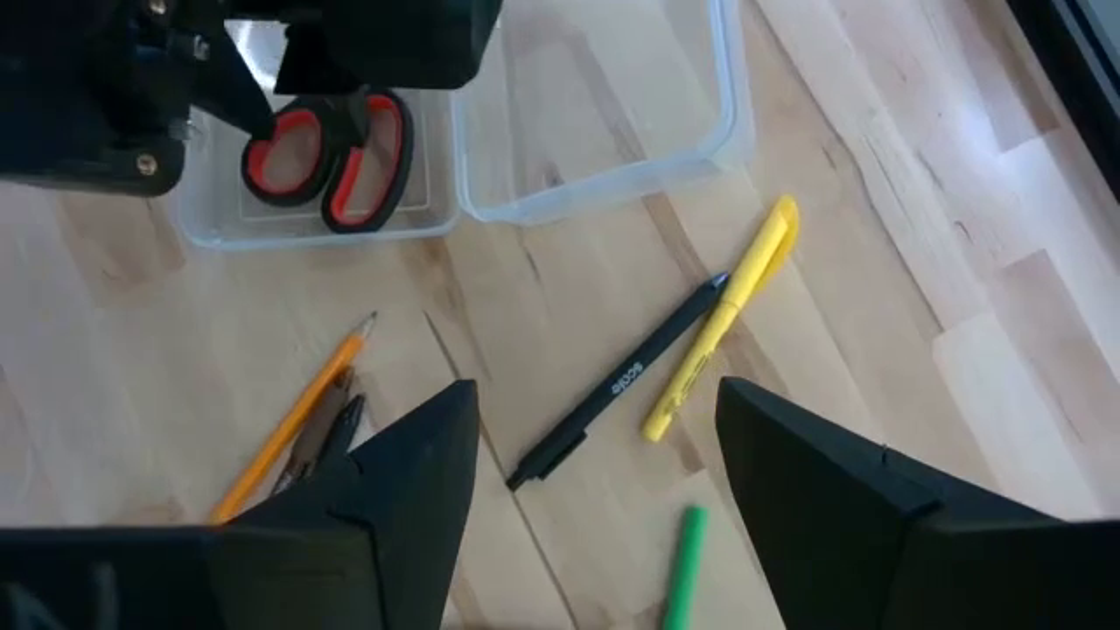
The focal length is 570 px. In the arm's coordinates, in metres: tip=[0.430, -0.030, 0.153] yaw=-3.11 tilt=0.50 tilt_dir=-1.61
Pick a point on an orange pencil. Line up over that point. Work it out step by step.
Orange pencil: pixel (300, 420)
Where the gripper would land: (565, 402)
Error right in the image ~ -0.119 m
Error up in the image ~ -0.009 m
Image right, in the arm's axes = (cos(yaw), sin(yaw)) = (cos(-3.11), sin(-3.11)) = (-1.000, -0.032)
Image up, in the arm's axes = (-sin(yaw), cos(yaw)) = (0.032, -1.000)
Move = error right * image right + error up * image up = -0.119 * (-1.000, -0.032) + (-0.009) * (0.032, -1.000) = (0.119, 0.013) m
Target = tip + move = (0.430, -0.030) + (0.119, 0.013) = (0.549, -0.017) m
Distance to move = sqrt(0.119**2 + 0.013**2) = 0.120 m
Lined up to begin with (within 0.02 m)? 0.120 >= 0.02, so no
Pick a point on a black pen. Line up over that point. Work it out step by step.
Black pen: pixel (616, 389)
Where the gripper would land: (565, 402)
Error right in the image ~ 0.024 m
Error up in the image ~ 0.005 m
Image right, in the arm's axes = (cos(yaw), sin(yaw)) = (cos(-3.11), sin(-3.11)) = (-1.000, -0.032)
Image up, in the arm's axes = (-sin(yaw), cos(yaw)) = (0.032, -1.000)
Move = error right * image right + error up * image up = 0.024 * (-1.000, -0.032) + 0.005 * (0.032, -1.000) = (-0.024, -0.006) m
Target = tip + move = (0.430, -0.030) + (-0.024, -0.006) = (0.406, -0.036) m
Distance to move = sqrt((-0.024)**2 + (-0.006)**2) = 0.025 m
Lined up to begin with (within 0.02 m)? 0.025 >= 0.02, so no
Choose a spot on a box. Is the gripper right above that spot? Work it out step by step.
Box: pixel (420, 207)
Where the gripper would land: (565, 402)
Error right in the image ~ -0.070 m
Error up in the image ~ 0.091 m
Image right, in the arm's axes = (cos(yaw), sin(yaw)) = (cos(-3.11), sin(-3.11)) = (-1.000, -0.032)
Image up, in the arm's axes = (-sin(yaw), cos(yaw)) = (0.032, -1.000)
Move = error right * image right + error up * image up = -0.070 * (-1.000, -0.032) + 0.091 * (0.032, -1.000) = (0.073, -0.089) m
Target = tip + move = (0.430, -0.030) + (0.073, -0.089) = (0.503, -0.119) m
Distance to move = sqrt(0.073**2 + (-0.089)**2) = 0.115 m
Lined up (within 0.02 m)? 0.115 >= 0.02, so no
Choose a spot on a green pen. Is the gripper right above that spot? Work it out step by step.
Green pen: pixel (681, 564)
Where the gripper would land: (565, 402)
Error right in the image ~ 0.055 m
Error up in the image ~ -0.076 m
Image right, in the arm's axes = (cos(yaw), sin(yaw)) = (cos(-3.11), sin(-3.11)) = (-1.000, -0.032)
Image up, in the arm's axes = (-sin(yaw), cos(yaw)) = (0.032, -1.000)
Move = error right * image right + error up * image up = 0.055 * (-1.000, -0.032) + (-0.076) * (0.032, -1.000) = (-0.057, 0.074) m
Target = tip + move = (0.430, -0.030) + (-0.057, 0.074) = (0.373, 0.044) m
Distance to move = sqrt((-0.057)**2 + 0.074**2) = 0.093 m
Lined up (within 0.02 m)? 0.093 >= 0.02, so no
